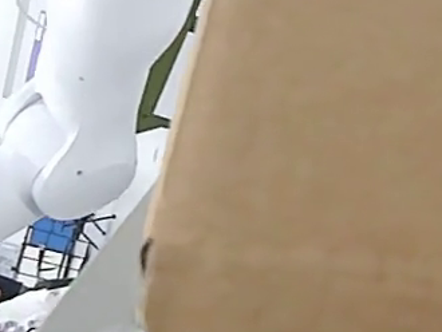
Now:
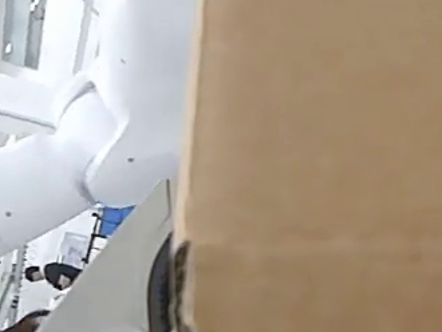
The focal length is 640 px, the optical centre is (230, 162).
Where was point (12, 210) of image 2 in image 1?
out of view
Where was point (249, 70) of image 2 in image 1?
moved
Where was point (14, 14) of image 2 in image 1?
out of view
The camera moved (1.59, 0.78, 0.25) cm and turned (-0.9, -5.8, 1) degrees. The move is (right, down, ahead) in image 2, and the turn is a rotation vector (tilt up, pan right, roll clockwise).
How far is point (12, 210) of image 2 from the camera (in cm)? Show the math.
In image 1: out of view, so can't triangulate
Depth ≈ 55.3 cm
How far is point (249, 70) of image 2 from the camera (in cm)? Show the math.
In image 1: it moved, so can't triangulate
Depth ≈ 7.5 cm
